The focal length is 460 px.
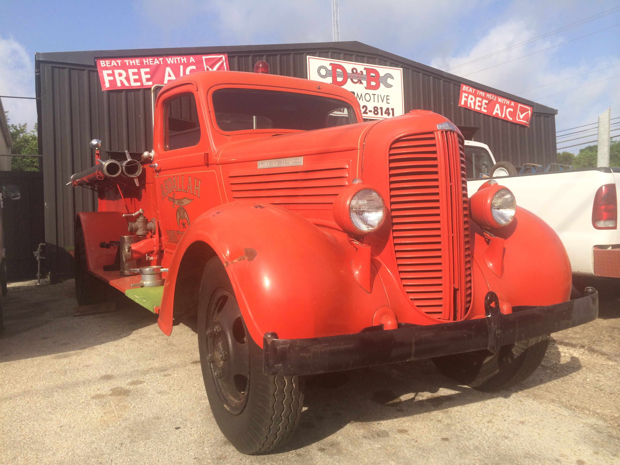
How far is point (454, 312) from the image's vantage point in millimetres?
2260

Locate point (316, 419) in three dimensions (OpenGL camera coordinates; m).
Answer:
(0.04, -1.03, -2.52)

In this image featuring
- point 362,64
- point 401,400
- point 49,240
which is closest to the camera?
point 401,400

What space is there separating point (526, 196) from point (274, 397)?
384 cm

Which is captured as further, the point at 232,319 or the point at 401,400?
the point at 401,400

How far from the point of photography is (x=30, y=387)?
121 inches

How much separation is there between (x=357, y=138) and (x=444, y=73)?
34.6ft

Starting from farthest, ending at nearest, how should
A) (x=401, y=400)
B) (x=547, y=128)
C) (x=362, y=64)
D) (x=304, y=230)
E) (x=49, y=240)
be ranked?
(x=547, y=128) → (x=362, y=64) → (x=49, y=240) → (x=401, y=400) → (x=304, y=230)

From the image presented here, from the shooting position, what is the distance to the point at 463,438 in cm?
229

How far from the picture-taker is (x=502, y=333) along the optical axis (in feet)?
6.82

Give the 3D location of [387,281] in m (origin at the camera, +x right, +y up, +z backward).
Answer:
(0.37, -0.24, -2.22)

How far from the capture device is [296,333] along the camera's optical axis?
72.8 inches

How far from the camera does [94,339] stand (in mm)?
4215

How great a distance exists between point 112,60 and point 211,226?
727 cm

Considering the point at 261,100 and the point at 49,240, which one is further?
the point at 49,240

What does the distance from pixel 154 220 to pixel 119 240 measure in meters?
0.51

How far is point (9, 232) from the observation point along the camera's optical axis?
27.2 ft

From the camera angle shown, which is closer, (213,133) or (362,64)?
(213,133)

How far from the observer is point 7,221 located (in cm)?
830

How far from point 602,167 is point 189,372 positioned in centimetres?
403

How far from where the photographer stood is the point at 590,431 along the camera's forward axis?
2.37m

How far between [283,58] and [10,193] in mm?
5787

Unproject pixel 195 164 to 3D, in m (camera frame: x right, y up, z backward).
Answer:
(-0.86, 0.51, -3.48)
